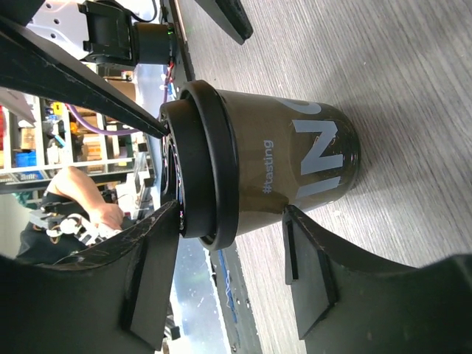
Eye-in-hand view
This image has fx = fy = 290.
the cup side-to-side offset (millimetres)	right 7
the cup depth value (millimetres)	122
